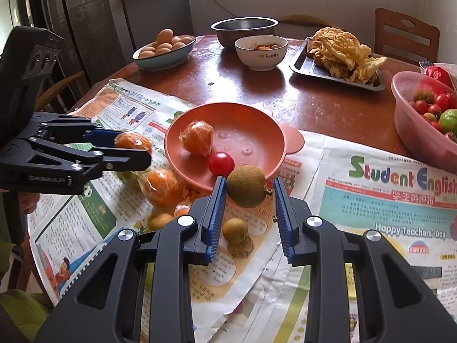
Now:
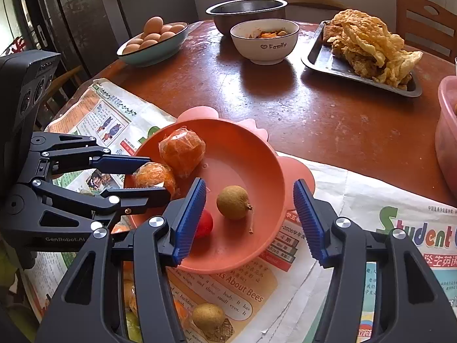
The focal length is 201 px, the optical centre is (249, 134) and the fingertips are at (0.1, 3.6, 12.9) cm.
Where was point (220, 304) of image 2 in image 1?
[243, 220]
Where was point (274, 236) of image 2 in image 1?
[277, 174]
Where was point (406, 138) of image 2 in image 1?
[370, 117]
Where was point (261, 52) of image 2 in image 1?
[259, 60]
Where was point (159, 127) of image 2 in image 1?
[183, 111]
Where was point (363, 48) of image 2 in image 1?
[337, 56]
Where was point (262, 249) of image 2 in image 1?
[268, 183]
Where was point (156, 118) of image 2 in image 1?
[179, 105]
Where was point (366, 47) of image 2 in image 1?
[339, 55]
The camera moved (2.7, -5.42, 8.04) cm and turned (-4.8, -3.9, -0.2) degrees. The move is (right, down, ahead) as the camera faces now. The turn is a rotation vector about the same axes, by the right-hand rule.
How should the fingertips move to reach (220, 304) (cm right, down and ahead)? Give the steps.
In image 1: (243, 220)
Lens distortion: too large to triangulate
Estimated depth ≈ 10.7 cm
Right of the camera ≈ -2.2 cm
Down from the camera ≈ 12.5 cm
From the fingertips = (right, down, depth) - fingertips = (-2.2, 12.5, 10.7) - (0.1, 3.6, 12.9) = (-2.3, 8.9, -2.2) cm
Between the fingers? no
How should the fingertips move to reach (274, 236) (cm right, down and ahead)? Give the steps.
In image 1: (277, 174)
Lens distortion: too large to triangulate
Estimated depth ≈ 11.9 cm
Right of the camera ≈ 1.6 cm
Down from the camera ≈ 6.7 cm
From the fingertips = (right, down, depth) - fingertips = (1.6, 6.7, 11.9) - (0.1, 3.6, 12.9) = (1.5, 3.1, -1.0) cm
Between the fingers? no
